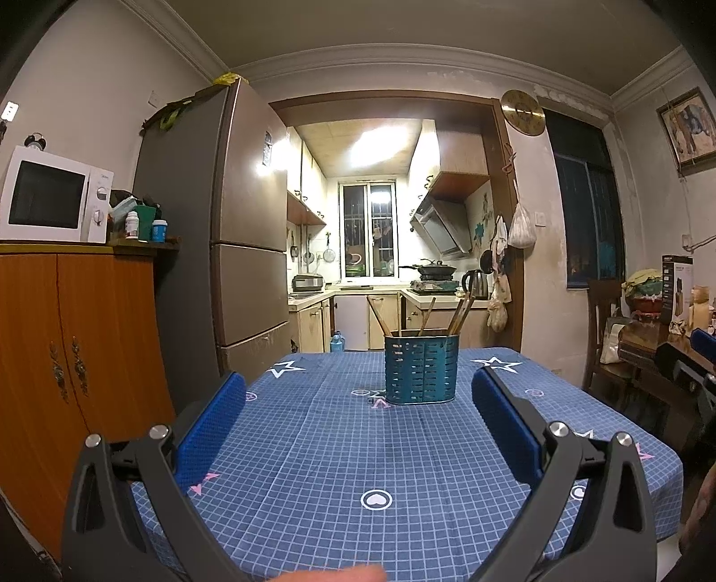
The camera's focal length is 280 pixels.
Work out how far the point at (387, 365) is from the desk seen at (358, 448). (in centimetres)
19.6 cm
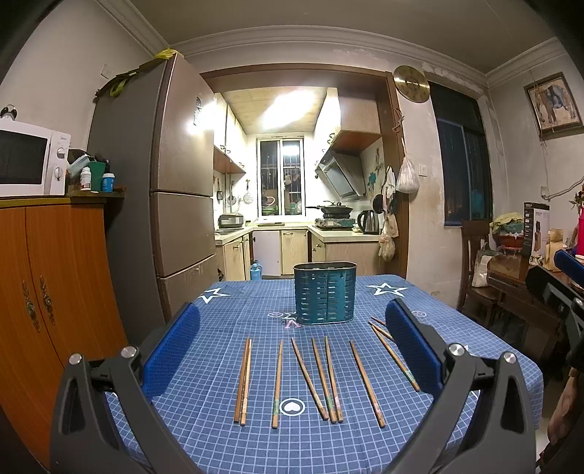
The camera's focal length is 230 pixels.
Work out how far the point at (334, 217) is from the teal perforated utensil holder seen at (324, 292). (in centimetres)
194.6 cm
